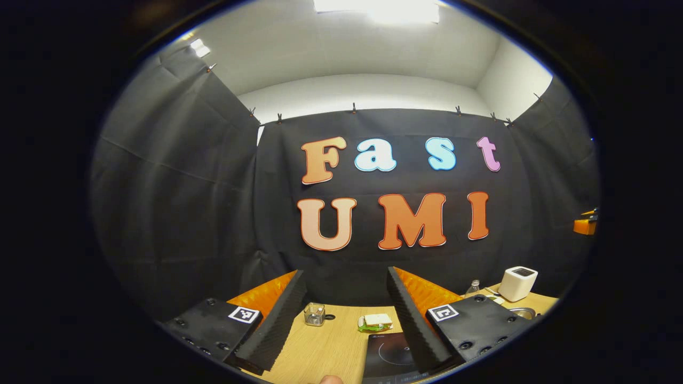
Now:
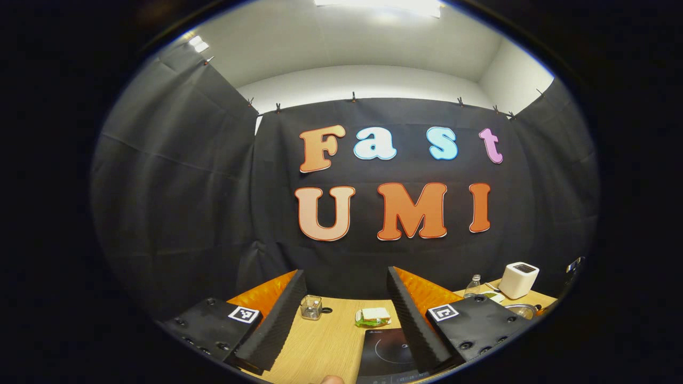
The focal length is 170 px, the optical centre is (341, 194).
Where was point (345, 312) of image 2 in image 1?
[348, 319]
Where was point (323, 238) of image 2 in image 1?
[325, 248]
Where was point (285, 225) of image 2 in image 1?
[287, 235]
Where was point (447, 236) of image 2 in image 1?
[446, 244]
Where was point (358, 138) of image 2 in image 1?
[359, 150]
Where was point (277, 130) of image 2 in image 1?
[279, 142]
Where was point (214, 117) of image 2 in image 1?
[218, 127]
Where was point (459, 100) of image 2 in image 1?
[457, 109]
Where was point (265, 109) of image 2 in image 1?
[267, 119]
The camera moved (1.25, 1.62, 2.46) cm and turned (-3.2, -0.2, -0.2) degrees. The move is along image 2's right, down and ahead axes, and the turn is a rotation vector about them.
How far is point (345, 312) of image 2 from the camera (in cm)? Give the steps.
In image 1: (348, 319)
Lens distortion: too large to triangulate
Depth by eye ≈ 59.4 cm
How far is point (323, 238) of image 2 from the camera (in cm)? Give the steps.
In image 1: (325, 248)
Lens distortion: too large to triangulate
Depth by eye ≈ 90.9 cm
